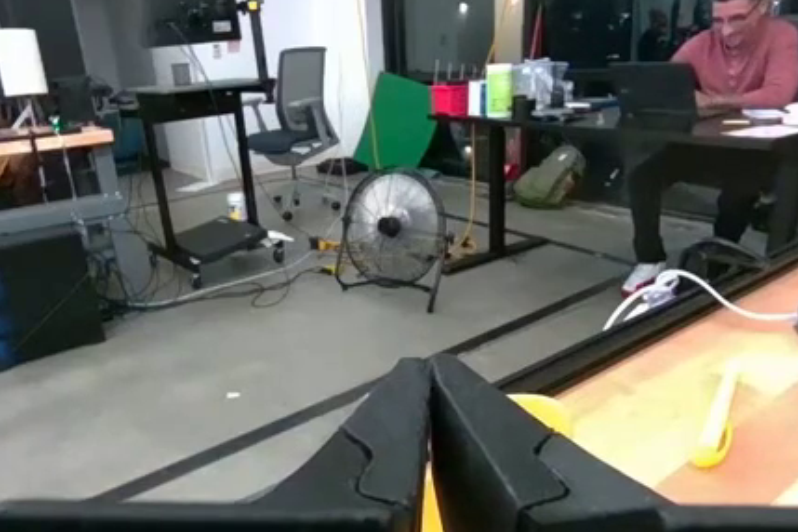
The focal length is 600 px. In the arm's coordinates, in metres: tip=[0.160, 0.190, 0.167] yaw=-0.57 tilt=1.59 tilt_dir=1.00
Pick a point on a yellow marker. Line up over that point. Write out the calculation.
Yellow marker: pixel (713, 445)
Spot straight below the gripper: below the image
Offset right in the image ≈ 0.191 m
Offset up in the image ≈ 0.219 m
Image right, in the arm's axes = (cos(yaw), sin(yaw)) = (cos(-0.57), sin(-0.57)) = (0.842, -0.540)
Image up, in the arm's axes = (-sin(yaw), cos(yaw)) = (0.540, 0.842)
Move = offset right × image right + offset up × image up = 0.191 × (0.842, -0.540) + 0.219 × (0.540, 0.842) = (0.279, 0.081) m
Target = tip + move = (0.160, 0.190) + (0.279, 0.081) = (0.439, 0.271) m
Length of the move = √(0.279² + 0.081²) = 0.291 m
Lined up before moving (within 0.02 m)? 0.291 ≥ 0.02, so no
